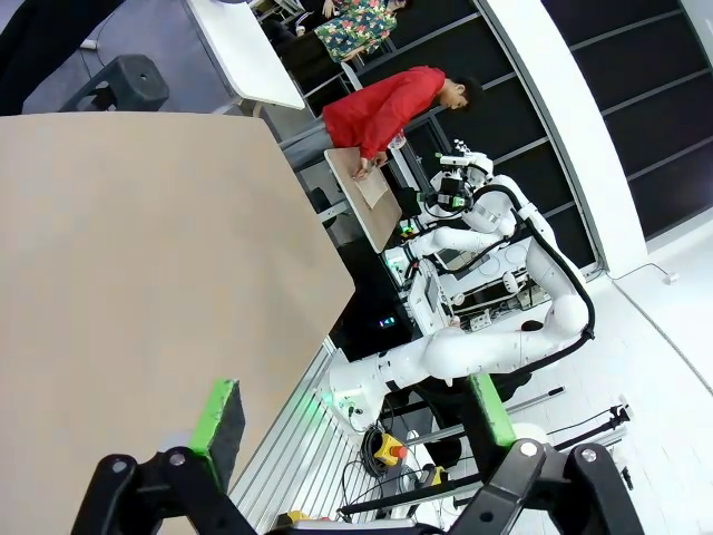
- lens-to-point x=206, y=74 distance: 1.83m
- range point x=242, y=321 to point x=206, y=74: 1.71m
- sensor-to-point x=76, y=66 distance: 1.54m
